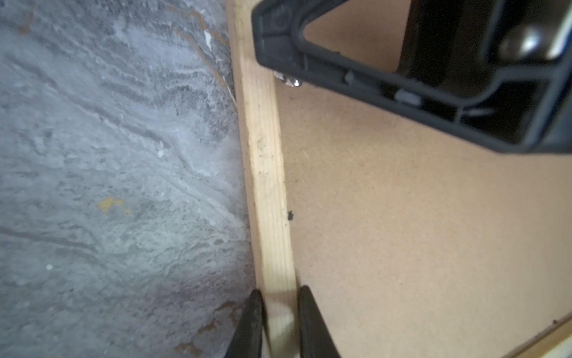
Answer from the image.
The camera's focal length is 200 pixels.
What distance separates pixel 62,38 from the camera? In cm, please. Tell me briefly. 7.8 cm or so.
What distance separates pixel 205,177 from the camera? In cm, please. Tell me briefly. 9.5 cm or so.
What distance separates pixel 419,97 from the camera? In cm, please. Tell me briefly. 5.8 cm or so.
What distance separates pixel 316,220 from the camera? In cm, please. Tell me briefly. 10.4 cm or so.
